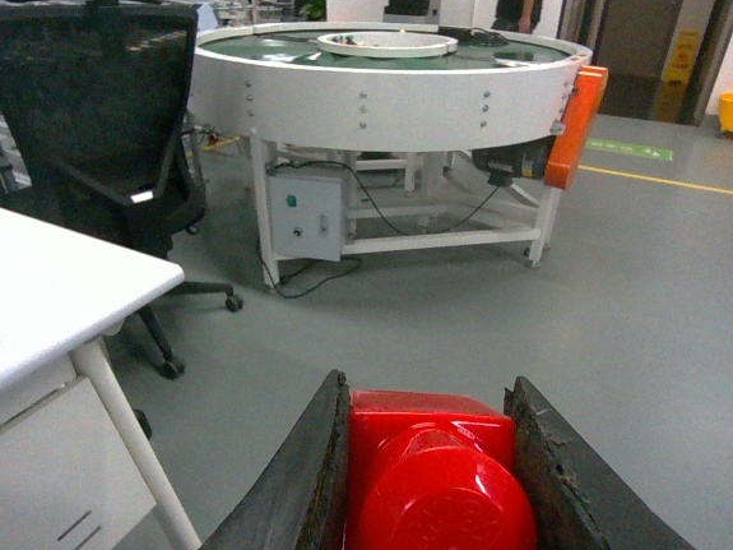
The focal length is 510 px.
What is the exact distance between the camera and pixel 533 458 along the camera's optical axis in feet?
0.27

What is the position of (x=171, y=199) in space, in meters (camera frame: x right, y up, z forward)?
(-0.570, 0.219, 1.505)

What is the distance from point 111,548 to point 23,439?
235mm

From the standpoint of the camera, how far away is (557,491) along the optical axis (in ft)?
0.25

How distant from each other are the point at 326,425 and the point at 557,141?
1.97 m

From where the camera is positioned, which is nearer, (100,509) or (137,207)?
(100,509)

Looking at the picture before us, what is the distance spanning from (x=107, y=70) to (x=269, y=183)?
64.3 centimetres

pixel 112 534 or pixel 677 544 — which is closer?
pixel 677 544

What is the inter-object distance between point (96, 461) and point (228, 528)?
80.5 centimetres

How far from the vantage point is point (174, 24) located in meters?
1.29

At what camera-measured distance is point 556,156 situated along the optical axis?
6.047 ft

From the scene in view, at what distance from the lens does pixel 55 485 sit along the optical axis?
689 mm

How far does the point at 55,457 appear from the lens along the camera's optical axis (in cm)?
68.7

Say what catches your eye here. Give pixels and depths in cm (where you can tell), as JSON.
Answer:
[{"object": "red block", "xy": [434, 486], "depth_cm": 7.0}, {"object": "grey floor", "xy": [673, 296]}]

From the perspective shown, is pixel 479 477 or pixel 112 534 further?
pixel 112 534

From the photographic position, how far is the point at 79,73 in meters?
1.18

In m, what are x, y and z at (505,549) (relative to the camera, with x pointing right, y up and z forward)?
(0.019, -0.037, 0.068)

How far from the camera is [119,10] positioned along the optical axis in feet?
3.75
